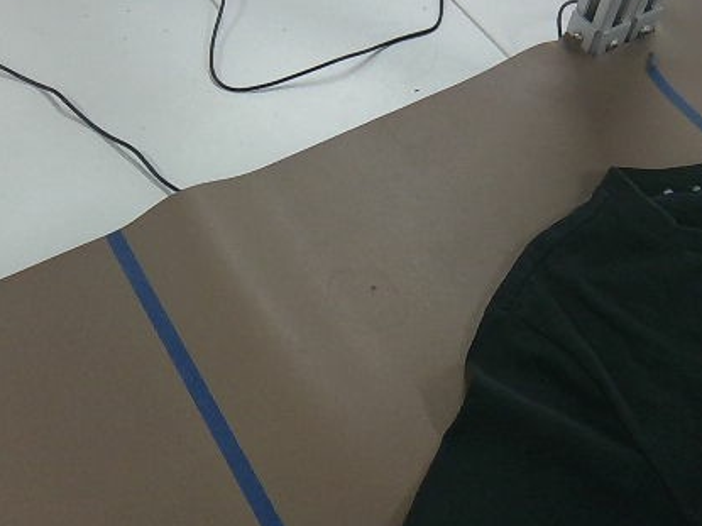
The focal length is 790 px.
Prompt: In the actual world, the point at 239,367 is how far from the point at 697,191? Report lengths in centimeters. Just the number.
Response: 31.7

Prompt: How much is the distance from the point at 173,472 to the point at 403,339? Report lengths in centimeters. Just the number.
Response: 14.8

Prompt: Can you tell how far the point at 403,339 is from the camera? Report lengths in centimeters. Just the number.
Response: 45.9

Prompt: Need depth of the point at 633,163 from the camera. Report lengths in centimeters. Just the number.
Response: 54.0

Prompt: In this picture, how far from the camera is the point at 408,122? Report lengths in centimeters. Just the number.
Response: 54.9

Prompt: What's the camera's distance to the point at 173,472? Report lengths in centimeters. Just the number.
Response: 41.1

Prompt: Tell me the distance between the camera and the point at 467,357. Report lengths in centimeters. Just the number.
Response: 45.1

